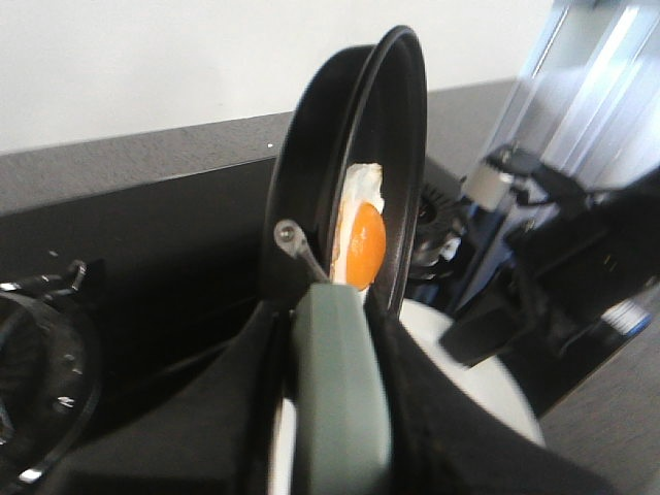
camera range to the surface at (x=22, y=286): 34.8cm
the surface at (x=519, y=435) depth estimate: 7.0cm
nearer of the surface at (x=177, y=257) and the surface at (x=296, y=116): The surface at (x=296, y=116)
depth to the surface at (x=101, y=152): 58.6cm
depth to the surface at (x=491, y=304): 32.4cm
depth to the surface at (x=50, y=165): 54.9cm
